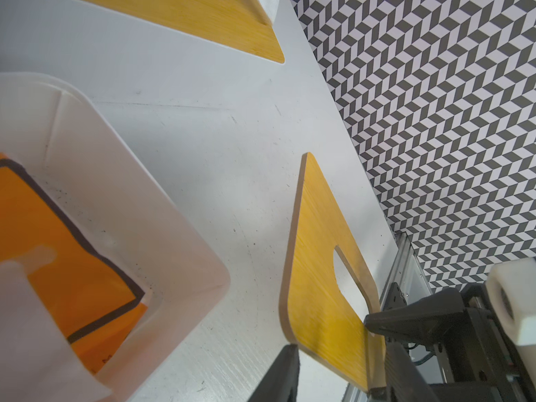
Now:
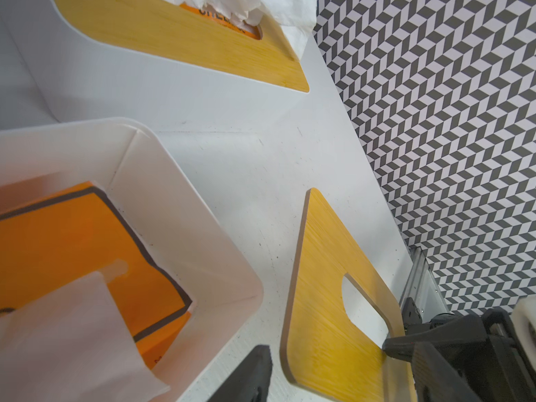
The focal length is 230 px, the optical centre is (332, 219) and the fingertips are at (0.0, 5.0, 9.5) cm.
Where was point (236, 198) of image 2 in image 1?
[205, 181]
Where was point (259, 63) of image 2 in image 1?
[224, 25]
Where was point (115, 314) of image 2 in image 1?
[41, 311]
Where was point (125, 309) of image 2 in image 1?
[54, 305]
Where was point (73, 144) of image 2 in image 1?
out of view
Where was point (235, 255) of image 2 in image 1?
[194, 240]
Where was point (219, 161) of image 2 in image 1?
[185, 139]
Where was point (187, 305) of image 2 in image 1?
[138, 297]
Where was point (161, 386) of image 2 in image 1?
[102, 390]
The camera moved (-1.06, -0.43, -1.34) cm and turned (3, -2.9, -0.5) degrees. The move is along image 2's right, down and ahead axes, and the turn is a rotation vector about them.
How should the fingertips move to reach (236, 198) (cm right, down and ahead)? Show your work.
Match in image 1: (205, 181)
Lens distortion: small, but non-square pixels can throw off triangulation
Estimated depth ≈ 27.5 cm
Right of the camera ≈ -11.5 cm
Down from the camera ≈ -2.3 cm
From the fingertips = (right, down, depth) − fingertips = (-11.5, -2.3, 27.5) − (0.0, 5.0, 9.5) = (-11.5, -7.3, 18.0) cm
If I closed now, would that point be between the fingertips? no
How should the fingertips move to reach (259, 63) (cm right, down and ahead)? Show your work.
Match in image 1: (224, 25)
Lens distortion: small
Corrected for the turn = (224, 25) rotated by (-3, 2.9, 0.5) degrees = (243, 48)
Shift in x = 243 − 259 = -16 px
Pixels from centre = 243 − 332 = -89 px
Depth = (focal length × move right − pixels from centre × move ahead) / shift = (230 × (-1.06) − (-89) × (-1.34)) / (-16) = (-243.8 − 119.26) / (-16) = -363.06 / (-16) = 22.7 cm
Right of the camera ≈ -7.2 cm
Down from the camera ≈ -14.6 cm
From the fingertips = (right, down, depth) − fingertips = (-7.2, -14.6, 22.7) − (0.0, 5.0, 9.5) = (-7.2, -19.6, 13.2) cm
If I closed now, would that point be between the fingertips? no
